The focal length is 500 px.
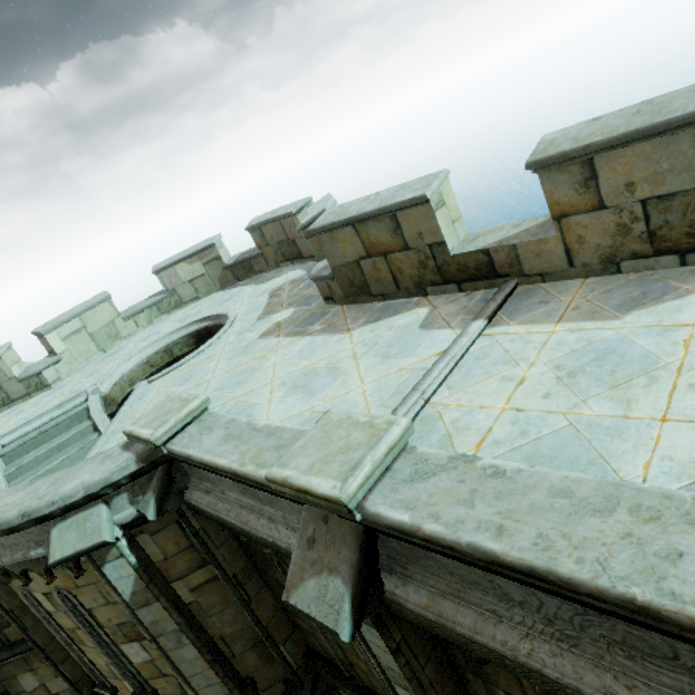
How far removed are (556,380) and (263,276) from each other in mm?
10866

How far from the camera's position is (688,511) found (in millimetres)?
2695

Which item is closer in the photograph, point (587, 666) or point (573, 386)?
point (587, 666)

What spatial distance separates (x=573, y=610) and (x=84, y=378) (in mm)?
12425

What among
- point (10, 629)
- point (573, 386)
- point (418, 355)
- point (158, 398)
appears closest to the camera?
point (573, 386)

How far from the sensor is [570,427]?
3786 millimetres

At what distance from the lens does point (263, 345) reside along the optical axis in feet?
27.9

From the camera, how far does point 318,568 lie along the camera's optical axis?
163 inches

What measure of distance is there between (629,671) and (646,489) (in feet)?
3.26

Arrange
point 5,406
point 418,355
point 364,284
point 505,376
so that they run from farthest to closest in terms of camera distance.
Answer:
1. point 5,406
2. point 364,284
3. point 418,355
4. point 505,376

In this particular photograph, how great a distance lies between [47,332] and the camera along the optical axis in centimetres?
1309

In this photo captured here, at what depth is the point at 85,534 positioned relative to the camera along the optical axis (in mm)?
6386

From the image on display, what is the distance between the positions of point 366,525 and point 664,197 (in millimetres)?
4090

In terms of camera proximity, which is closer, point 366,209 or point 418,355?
point 418,355

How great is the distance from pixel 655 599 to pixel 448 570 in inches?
61.4

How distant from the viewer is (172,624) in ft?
24.2

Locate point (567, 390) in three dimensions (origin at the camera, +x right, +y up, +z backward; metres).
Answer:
(1.77, -0.34, -4.16)

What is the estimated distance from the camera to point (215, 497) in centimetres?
622

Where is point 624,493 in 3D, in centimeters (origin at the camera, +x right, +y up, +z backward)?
(155, -81, -294)

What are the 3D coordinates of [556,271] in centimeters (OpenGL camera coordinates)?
(242, 90, -587)

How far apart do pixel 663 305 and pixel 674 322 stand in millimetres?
335

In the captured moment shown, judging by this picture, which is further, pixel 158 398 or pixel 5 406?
pixel 5 406

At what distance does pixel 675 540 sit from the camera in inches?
102
